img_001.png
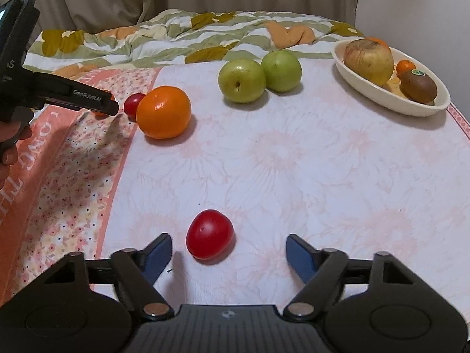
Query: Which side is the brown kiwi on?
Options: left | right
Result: right
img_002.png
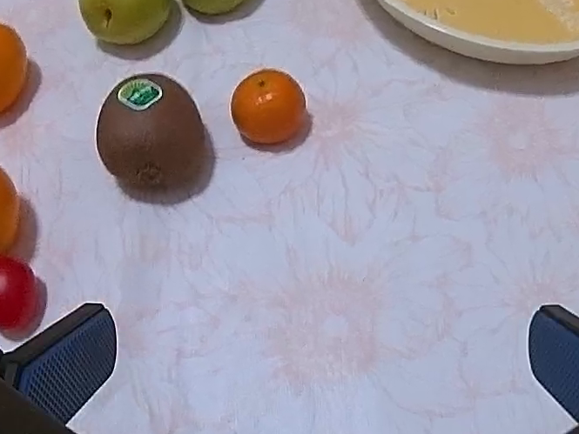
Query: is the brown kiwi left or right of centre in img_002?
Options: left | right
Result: left
